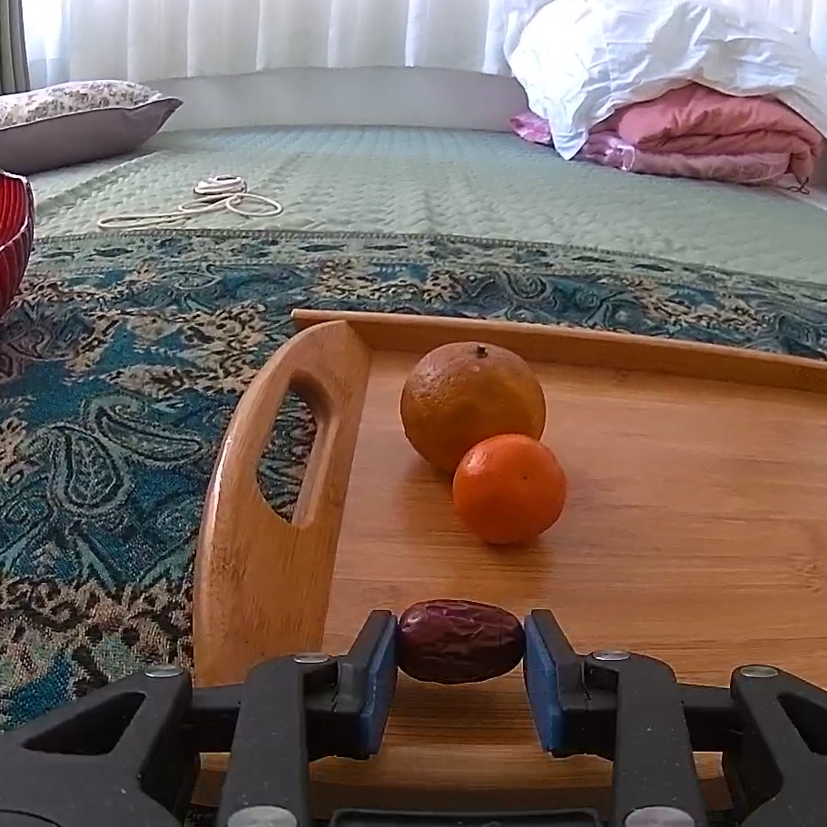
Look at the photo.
Does the dark red date at 460,641 fall short of being as far from the camera as the small orange at 510,488?
(A) yes
(B) no
Answer: (A) yes
If the robot shifts sideways to the camera's left, does it go away from or toward the pillow at 6,123?
(A) away from
(B) toward
Answer: (B) toward
If someone looks at a mirrored copy of this photo, which side, left or right, should they search for the wooden tray at 742,618?
(A) right
(B) left
Answer: (B) left
Someone facing the camera is told to glance toward the pillow at 6,123. With 12 o'clock straight ahead, should they glance nearer 3 o'clock or 9 o'clock?
(A) 3 o'clock
(B) 9 o'clock
Answer: (A) 3 o'clock
